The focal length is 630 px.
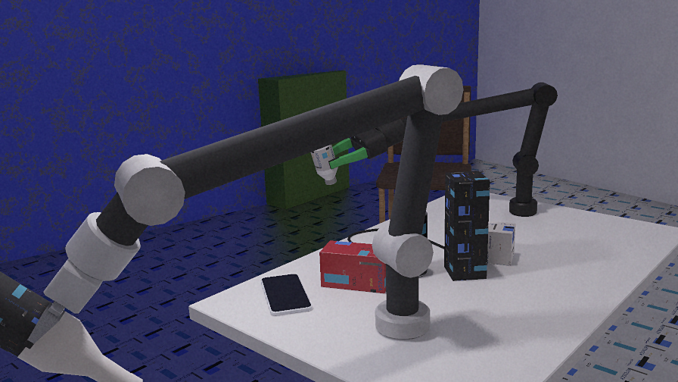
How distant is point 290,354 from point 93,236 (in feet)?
1.295

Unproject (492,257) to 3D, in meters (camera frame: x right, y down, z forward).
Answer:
(0.322, 0.139, 1.313)

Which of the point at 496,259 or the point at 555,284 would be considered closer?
the point at 555,284

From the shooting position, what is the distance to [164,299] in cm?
284.0

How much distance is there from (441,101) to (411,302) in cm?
33.0

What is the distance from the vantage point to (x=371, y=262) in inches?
46.77

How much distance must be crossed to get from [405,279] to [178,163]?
0.434m

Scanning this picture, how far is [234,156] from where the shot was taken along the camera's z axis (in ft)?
2.593

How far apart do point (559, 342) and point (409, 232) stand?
0.300m

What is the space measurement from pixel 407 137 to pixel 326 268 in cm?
36.0

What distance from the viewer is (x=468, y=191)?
1.192 meters

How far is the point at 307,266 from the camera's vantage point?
133.9 cm

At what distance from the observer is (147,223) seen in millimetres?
734

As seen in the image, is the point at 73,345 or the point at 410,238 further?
the point at 410,238

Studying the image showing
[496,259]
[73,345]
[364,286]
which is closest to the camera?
[73,345]

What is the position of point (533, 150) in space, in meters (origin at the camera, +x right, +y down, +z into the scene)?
(0.484, -0.101, 1.562)

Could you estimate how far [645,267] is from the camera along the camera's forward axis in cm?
127.2

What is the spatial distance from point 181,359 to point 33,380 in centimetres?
51.6

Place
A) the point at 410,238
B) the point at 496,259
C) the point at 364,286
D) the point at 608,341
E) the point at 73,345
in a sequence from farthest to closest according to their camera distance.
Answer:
the point at 608,341 > the point at 496,259 > the point at 364,286 > the point at 410,238 > the point at 73,345

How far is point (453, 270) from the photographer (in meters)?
1.235

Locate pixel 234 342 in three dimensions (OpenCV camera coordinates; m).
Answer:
(-0.406, 0.592, 2.442)

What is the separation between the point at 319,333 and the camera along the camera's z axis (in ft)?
3.483
